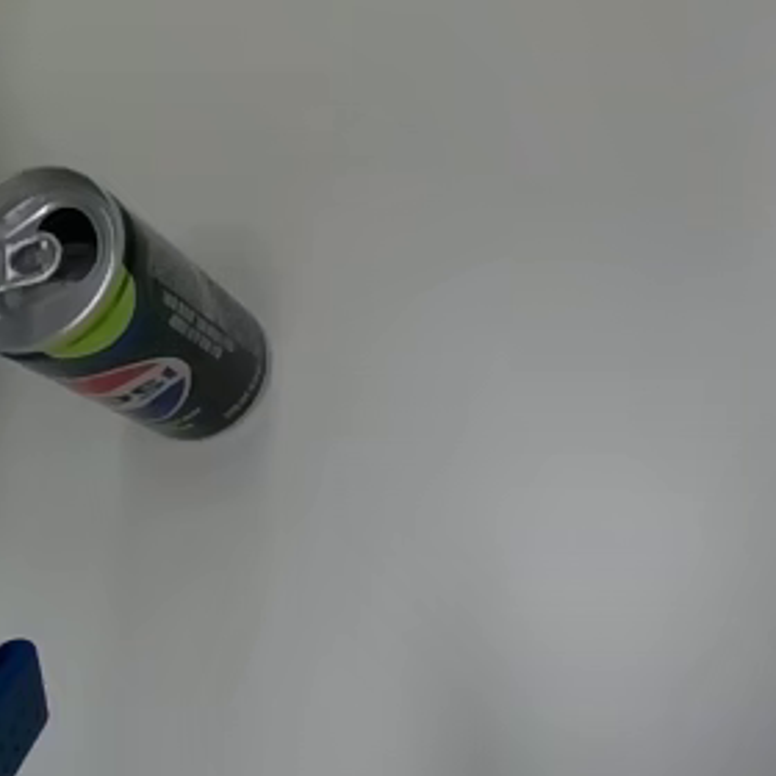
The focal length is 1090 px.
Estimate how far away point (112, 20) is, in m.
0.438
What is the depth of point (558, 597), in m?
0.336
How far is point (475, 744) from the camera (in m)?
0.328
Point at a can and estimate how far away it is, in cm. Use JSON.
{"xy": [62, 275], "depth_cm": 28.6}
